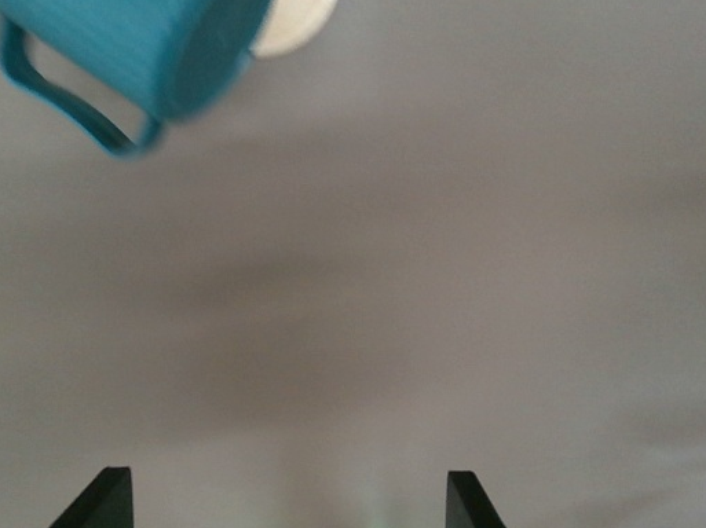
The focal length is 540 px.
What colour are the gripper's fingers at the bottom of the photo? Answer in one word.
Black
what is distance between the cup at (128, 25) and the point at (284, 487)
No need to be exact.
roughly 0.54 m
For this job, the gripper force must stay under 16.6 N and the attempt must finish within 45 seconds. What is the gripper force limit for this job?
The gripper force must stay under 16.6 N.
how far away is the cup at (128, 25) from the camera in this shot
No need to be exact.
roughly 0.19 m
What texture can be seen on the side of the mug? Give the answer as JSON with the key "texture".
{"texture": "fine ribbed lines"}
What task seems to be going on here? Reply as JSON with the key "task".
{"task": "moving a gripper near a mug, possibly to pick it up"}
